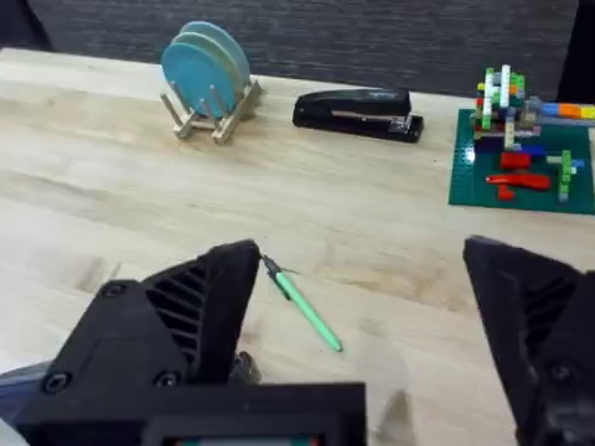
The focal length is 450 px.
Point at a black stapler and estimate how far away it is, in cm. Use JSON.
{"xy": [366, 112], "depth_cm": 59.0}
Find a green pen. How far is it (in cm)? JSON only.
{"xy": [280, 279], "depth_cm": 49.9}
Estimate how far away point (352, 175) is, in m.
0.581
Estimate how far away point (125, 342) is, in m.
0.119
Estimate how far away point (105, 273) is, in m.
0.552
